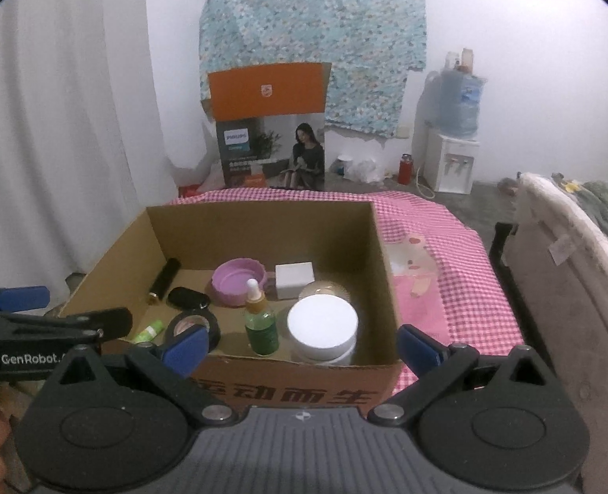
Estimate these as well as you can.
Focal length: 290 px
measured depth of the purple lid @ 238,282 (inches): 14.6
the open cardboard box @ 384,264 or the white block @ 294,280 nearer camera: open cardboard box
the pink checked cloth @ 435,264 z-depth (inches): 15.3
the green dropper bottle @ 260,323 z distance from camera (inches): 10.1
